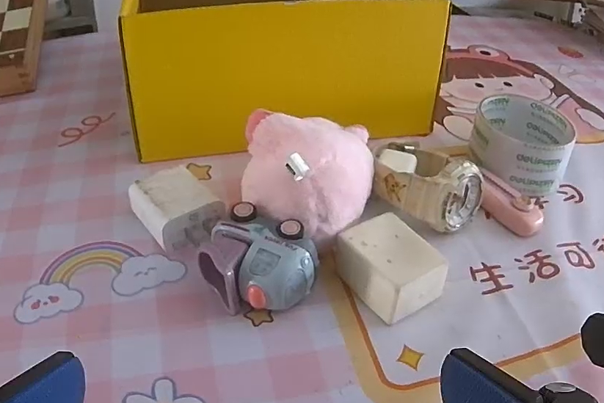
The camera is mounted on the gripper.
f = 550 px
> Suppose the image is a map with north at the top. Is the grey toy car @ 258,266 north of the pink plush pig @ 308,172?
no
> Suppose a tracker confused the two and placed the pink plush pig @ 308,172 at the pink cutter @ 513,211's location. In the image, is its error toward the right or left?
right
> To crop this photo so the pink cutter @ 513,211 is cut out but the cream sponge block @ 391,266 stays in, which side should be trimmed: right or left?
right
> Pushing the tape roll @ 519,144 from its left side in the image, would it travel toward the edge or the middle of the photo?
the edge
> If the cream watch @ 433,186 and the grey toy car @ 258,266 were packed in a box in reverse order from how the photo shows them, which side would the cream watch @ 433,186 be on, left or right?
left
